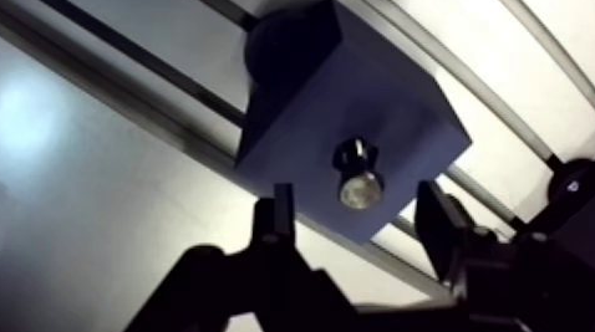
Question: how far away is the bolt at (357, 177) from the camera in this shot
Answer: 188 millimetres

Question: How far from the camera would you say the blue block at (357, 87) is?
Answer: 183 millimetres

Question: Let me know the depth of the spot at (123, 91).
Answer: 260 millimetres

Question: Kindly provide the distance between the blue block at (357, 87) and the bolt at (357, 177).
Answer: 35 millimetres

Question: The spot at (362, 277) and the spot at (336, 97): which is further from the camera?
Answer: The spot at (362, 277)

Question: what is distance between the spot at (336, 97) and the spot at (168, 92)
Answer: 118 millimetres

